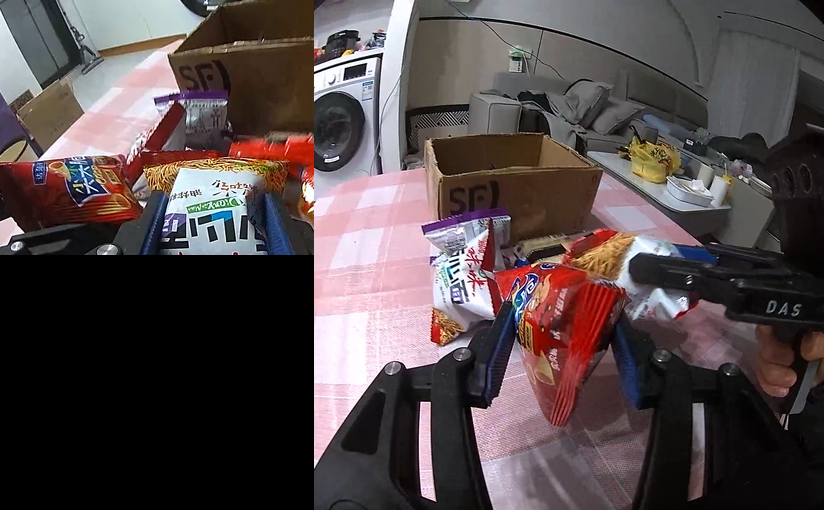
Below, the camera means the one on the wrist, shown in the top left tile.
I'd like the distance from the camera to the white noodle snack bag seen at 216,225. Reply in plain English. Maybe 8.6 centimetres.
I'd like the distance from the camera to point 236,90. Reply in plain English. Maybe 27.9 centimetres.
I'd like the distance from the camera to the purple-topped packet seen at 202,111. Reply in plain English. Maybe 26.6 centimetres.
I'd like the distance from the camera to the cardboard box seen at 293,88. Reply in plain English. Maybe 23.8 centimetres.
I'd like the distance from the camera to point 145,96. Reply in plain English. Maybe 51.4 centimetres.
